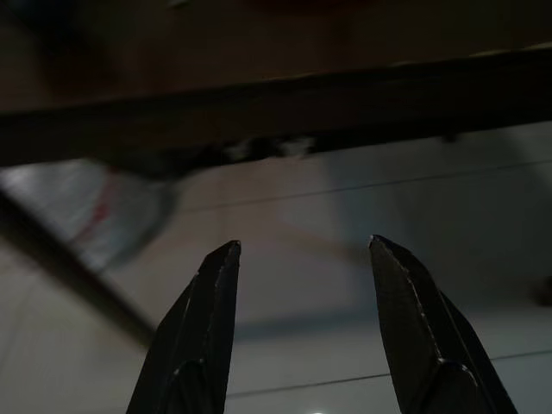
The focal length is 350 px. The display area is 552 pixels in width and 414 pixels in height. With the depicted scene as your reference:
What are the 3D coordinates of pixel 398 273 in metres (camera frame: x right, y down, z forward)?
(0.028, 0.016, 0.085)

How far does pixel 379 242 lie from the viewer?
11.4 cm

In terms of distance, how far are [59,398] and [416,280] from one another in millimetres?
1109

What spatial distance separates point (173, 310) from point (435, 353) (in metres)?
0.056

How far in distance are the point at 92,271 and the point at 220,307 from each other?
2.220ft

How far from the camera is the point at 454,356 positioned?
6.8cm

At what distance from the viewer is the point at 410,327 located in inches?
3.15

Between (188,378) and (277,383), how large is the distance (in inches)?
36.62

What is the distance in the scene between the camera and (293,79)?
28.7 cm

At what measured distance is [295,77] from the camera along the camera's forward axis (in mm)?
287

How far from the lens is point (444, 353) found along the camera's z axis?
0.069 metres

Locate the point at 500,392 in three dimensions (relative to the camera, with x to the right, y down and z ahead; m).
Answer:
(0.041, 0.035, 0.066)

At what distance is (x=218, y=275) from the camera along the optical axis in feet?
0.278

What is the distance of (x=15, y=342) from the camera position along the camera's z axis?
3.259 ft

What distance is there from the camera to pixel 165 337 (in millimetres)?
74

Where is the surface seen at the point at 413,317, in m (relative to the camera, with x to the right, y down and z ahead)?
(0.029, 0.025, 0.078)

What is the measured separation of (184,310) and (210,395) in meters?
0.018

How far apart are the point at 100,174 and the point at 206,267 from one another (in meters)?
1.132
